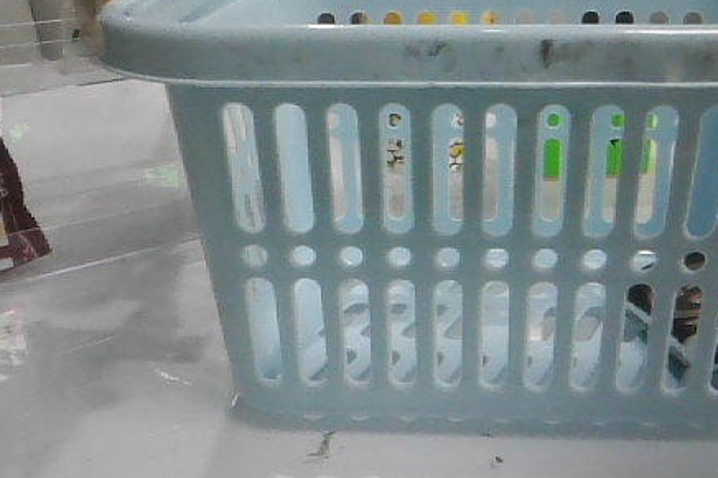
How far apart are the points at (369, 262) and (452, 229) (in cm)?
3.6
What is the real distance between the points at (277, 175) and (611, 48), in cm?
13.0
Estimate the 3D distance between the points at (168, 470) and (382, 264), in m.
0.129
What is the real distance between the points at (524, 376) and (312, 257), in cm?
10.2
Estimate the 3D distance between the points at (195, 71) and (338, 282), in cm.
10.1
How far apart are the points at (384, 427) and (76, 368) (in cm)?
16.5
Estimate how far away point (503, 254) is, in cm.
31.5
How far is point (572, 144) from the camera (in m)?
0.292
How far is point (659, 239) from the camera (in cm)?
30.9
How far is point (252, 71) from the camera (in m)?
0.265
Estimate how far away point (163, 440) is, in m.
0.358
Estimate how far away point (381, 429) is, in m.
0.366
